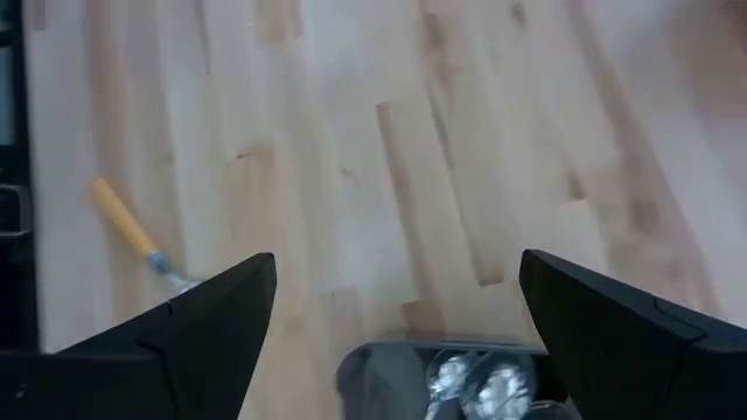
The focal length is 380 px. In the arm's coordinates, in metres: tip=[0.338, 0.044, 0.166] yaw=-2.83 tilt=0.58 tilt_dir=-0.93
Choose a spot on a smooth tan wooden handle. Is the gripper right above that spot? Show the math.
Smooth tan wooden handle: pixel (110, 203)
Going straight down, the gripper lands at: (436, 276)
Offset right in the image ≈ -0.270 m
Offset up in the image ≈ 0.061 m
Image right, in the arm's axes = (cos(yaw), sin(yaw)) = (cos(-2.83), sin(-2.83)) = (-0.952, -0.307)
Image up, in the arm's axes = (-sin(yaw), cos(yaw)) = (0.307, -0.952)
Move = offset right × image right + offset up × image up = -0.270 × (-0.952, -0.307) + 0.061 × (0.307, -0.952) = (0.276, 0.025) m
Goal = tip + move = (0.338, 0.044) + (0.276, 0.025) = (0.614, 0.069) m
Length of the move = √(0.276² + 0.025²) = 0.277 m
Lined up (within 0.02 m)? 0.277 ≥ 0.02, so no
